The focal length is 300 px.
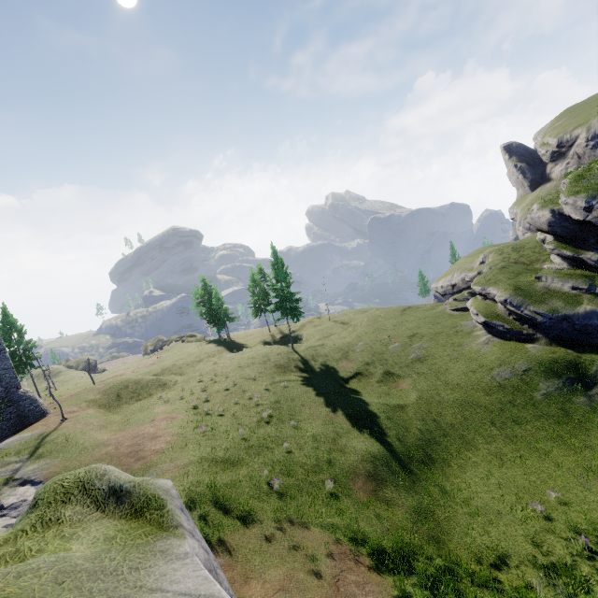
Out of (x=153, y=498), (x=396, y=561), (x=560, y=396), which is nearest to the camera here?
(x=153, y=498)

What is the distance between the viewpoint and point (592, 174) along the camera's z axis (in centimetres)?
2820

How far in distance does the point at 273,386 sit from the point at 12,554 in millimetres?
30856

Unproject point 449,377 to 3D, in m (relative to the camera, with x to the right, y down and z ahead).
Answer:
(15.13, 7.92, 29.98)

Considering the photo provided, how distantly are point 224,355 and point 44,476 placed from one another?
25.7 m

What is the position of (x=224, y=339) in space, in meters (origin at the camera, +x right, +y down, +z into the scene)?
(-13.54, 7.41, 54.50)

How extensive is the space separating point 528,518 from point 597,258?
24.6 metres

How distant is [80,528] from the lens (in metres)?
3.10

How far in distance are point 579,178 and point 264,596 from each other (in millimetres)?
39775

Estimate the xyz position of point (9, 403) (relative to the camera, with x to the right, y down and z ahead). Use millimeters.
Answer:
(-28018, 10094, 28969)

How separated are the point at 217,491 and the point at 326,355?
984 inches

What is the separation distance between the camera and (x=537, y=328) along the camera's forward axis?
29.2m

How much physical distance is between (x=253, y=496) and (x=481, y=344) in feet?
91.6

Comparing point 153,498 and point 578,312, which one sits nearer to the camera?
point 153,498

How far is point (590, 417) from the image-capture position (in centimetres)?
2206

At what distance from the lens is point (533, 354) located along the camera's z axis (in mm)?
27578

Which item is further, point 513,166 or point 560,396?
point 513,166

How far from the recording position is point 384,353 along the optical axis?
37406 mm

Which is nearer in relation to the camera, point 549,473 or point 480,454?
point 549,473

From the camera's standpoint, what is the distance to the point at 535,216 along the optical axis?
3228 centimetres

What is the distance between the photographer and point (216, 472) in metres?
17.2

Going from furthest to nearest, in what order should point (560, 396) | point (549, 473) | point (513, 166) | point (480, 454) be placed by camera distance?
point (513, 166), point (560, 396), point (480, 454), point (549, 473)

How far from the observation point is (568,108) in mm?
58125
